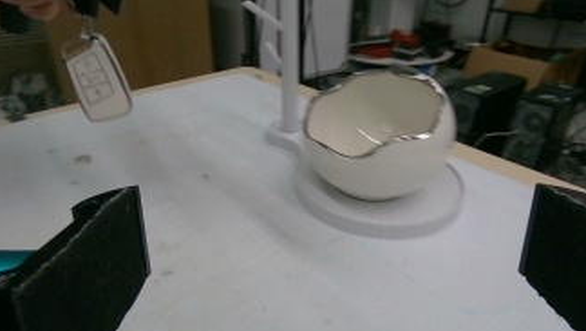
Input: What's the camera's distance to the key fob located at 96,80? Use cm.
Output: 29.4 cm
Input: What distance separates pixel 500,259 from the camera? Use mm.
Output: 309 mm
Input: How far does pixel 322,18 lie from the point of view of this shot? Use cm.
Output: 222.0 cm
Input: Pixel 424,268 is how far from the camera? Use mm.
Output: 301 mm
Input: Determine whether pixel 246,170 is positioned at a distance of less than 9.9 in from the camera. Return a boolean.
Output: False
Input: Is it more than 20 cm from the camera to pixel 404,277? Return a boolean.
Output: True
